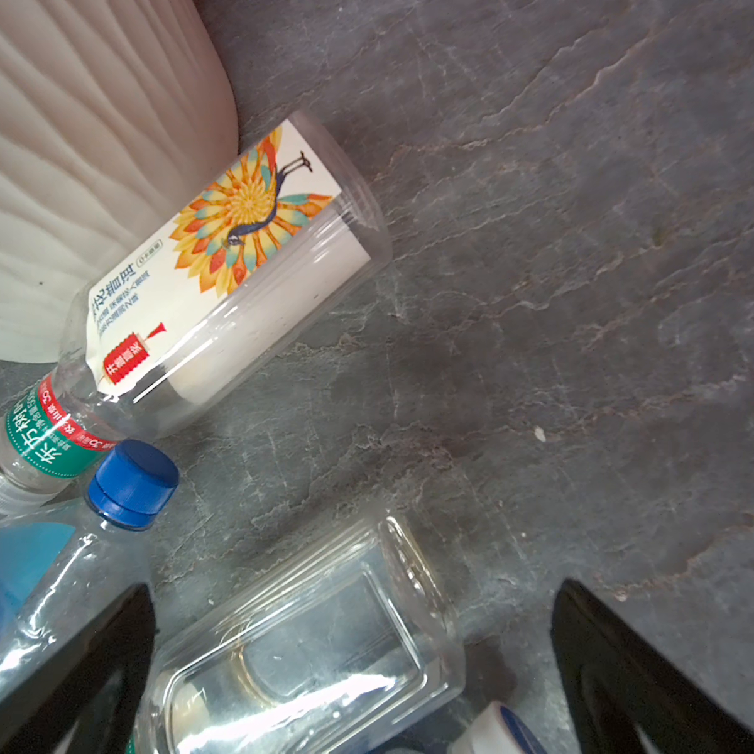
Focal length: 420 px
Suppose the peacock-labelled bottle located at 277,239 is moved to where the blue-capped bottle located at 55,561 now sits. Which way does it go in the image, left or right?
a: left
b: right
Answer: a: left
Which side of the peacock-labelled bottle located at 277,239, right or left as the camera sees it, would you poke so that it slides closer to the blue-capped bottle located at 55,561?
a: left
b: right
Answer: b: right
